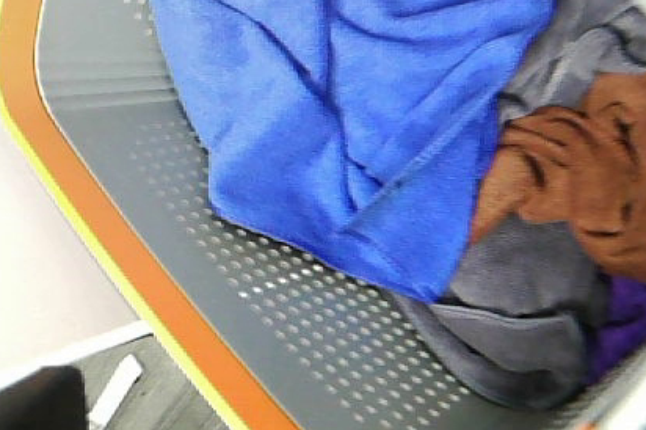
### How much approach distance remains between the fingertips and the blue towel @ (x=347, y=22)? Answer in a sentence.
Only counting the approach direction, the blue towel @ (x=347, y=22) is forward of the fingertip plane by 33.6 cm.

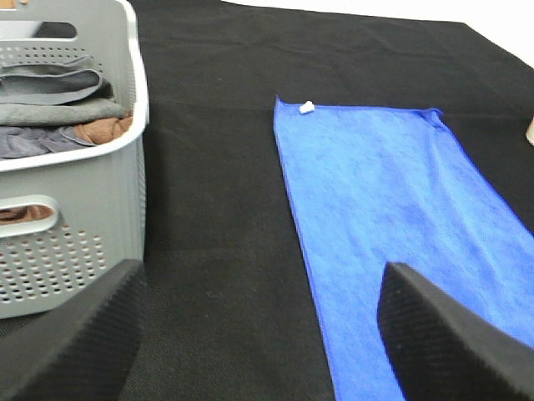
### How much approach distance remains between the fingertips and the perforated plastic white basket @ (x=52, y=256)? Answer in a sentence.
Only counting the approach direction, the perforated plastic white basket @ (x=52, y=256) is forward of the fingertip plane by 20.6 cm.

